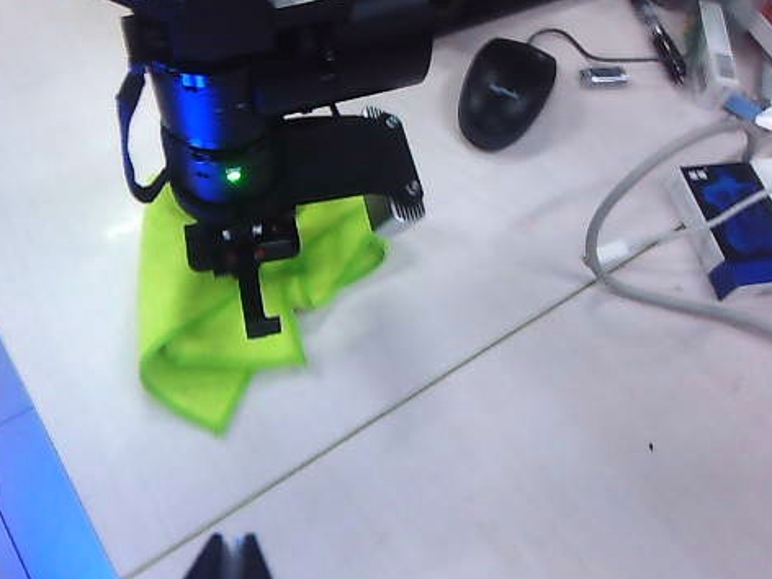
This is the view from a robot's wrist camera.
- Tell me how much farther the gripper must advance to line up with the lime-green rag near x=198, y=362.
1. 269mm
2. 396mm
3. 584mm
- 1.
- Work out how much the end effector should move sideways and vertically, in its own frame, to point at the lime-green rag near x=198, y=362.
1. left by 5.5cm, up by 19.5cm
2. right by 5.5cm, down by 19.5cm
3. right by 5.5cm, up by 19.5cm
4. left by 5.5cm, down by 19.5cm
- 4.
